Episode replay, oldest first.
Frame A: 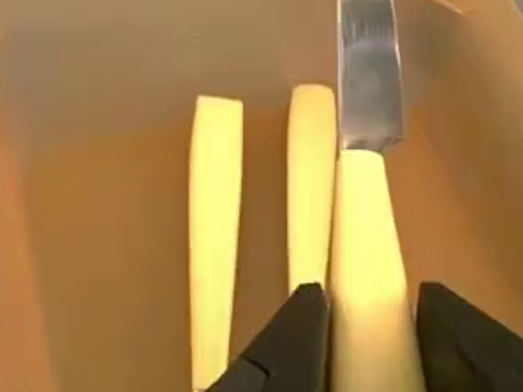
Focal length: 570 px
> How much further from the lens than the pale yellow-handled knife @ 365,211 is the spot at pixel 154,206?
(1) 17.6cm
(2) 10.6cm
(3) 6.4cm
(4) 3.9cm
(2) 10.6cm
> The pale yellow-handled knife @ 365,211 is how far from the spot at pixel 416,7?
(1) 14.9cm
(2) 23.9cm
(1) 14.9cm
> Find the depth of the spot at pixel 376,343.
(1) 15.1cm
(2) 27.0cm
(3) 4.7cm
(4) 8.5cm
(4) 8.5cm
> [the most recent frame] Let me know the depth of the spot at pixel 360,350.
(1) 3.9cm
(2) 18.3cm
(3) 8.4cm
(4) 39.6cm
(3) 8.4cm
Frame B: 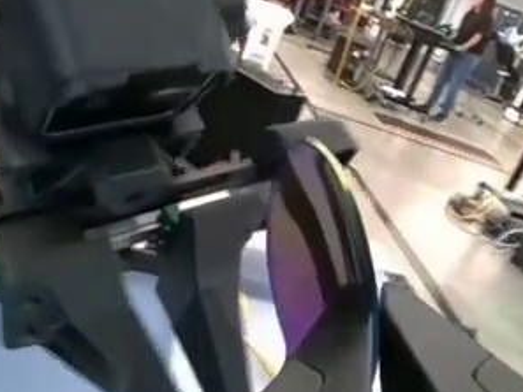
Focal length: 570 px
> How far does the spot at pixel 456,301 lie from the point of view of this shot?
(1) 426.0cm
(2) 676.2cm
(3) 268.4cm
(3) 268.4cm
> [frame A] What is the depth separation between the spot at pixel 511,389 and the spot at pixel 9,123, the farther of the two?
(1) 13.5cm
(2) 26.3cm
(1) 13.5cm
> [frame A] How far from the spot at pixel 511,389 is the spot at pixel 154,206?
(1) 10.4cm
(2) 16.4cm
(2) 16.4cm
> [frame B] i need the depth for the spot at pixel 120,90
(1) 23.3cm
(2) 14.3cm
(2) 14.3cm
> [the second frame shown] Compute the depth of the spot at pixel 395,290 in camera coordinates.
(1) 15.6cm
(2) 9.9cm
(2) 9.9cm
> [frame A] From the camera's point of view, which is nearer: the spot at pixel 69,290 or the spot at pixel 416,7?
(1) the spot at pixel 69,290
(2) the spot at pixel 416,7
(1) the spot at pixel 69,290
